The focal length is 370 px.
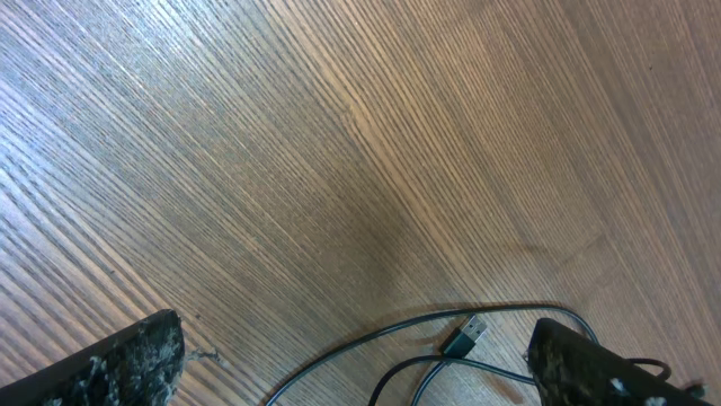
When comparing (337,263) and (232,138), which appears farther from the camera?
(337,263)

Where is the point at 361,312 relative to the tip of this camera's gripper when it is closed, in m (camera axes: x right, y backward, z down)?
(0.001, -0.112, 0.028)

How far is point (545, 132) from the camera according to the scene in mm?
213

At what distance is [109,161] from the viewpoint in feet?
0.524

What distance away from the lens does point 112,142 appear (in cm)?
15.8

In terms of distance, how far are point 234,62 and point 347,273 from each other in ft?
0.389

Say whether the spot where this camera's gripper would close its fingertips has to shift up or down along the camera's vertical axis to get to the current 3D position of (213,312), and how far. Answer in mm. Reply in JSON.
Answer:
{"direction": "down", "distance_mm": 22}

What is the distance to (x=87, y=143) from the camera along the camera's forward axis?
15.6 centimetres

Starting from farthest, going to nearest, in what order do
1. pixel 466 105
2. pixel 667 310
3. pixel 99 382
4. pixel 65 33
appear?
pixel 667 310
pixel 466 105
pixel 65 33
pixel 99 382

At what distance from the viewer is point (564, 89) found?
0.210 metres

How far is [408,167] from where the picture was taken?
0.642 ft

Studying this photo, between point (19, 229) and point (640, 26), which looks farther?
point (640, 26)

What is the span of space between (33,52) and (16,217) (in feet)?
0.227

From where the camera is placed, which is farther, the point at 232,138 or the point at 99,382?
the point at 232,138

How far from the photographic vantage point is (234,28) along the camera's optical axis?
161 mm

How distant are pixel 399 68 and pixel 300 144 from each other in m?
0.063

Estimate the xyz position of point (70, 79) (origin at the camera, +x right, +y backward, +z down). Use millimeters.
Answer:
(-120, -150, -51)

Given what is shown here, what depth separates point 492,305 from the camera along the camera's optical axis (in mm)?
230

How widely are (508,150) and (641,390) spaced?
0.165 meters

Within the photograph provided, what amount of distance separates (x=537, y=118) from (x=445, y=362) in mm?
157

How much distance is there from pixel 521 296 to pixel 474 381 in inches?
2.55

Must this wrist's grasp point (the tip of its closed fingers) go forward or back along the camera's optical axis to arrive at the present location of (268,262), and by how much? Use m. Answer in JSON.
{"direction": "forward", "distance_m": 0.092}

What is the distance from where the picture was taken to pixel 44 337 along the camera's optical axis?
0.552 ft

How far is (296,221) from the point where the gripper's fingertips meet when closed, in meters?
0.100

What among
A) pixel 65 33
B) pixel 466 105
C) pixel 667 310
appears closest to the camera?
pixel 65 33

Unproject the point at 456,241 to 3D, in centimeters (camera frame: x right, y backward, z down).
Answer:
(5.6, -21.3, 2.2)

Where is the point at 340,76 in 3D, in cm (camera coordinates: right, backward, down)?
(-1.0, -17.7, -6.2)
